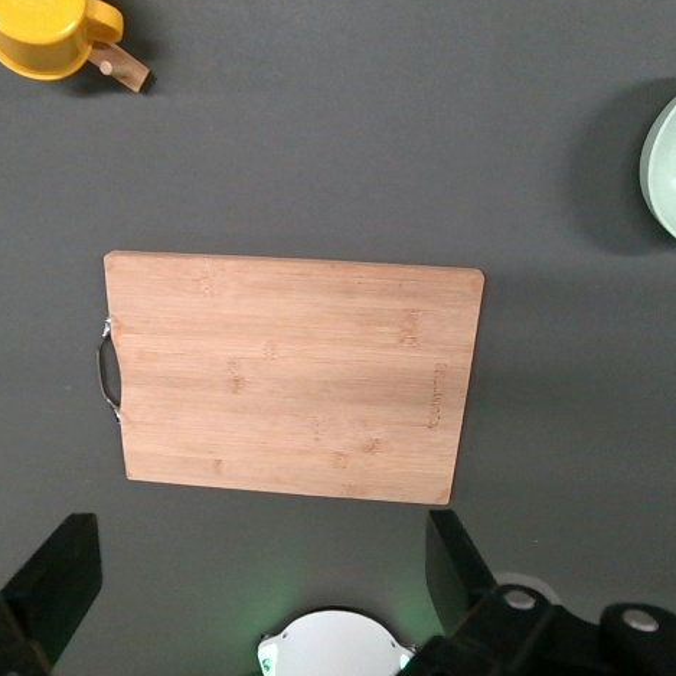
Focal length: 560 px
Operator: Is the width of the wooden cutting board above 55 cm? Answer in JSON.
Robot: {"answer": false}
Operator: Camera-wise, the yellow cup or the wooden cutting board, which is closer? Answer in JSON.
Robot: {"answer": "yellow cup"}
